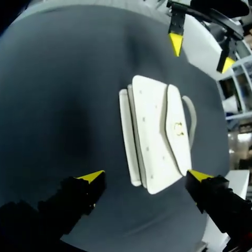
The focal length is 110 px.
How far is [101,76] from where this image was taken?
21.7 cm

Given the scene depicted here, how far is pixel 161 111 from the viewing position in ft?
0.62

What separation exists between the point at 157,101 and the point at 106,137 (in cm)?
11.2

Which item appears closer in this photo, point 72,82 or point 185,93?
point 72,82

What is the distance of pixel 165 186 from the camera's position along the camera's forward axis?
16.3 centimetres

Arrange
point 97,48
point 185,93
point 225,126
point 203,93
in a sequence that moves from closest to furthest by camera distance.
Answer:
1. point 97,48
2. point 185,93
3. point 203,93
4. point 225,126

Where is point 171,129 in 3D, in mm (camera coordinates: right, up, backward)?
(80, -5, -184)

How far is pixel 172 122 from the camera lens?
187mm

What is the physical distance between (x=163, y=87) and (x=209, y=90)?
39.6cm

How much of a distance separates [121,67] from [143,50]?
4.53 inches

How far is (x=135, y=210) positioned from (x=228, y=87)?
10.681ft

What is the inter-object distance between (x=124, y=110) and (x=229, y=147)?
65.7 cm

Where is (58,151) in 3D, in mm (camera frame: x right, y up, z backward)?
(-117, -41, -164)

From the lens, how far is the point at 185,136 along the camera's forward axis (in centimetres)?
20.4

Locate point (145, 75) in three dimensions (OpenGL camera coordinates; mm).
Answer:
(46, 128, -261)

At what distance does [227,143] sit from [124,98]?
0.62 metres

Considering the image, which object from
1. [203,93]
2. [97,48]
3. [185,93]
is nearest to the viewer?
[97,48]

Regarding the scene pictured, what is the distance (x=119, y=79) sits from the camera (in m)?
0.23

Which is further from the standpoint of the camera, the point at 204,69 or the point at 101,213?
the point at 204,69

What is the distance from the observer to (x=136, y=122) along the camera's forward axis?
0.17m

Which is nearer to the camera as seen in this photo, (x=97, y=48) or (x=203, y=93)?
(x=97, y=48)

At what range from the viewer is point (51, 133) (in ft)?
0.54

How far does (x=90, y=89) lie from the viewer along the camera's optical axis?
7.99 inches
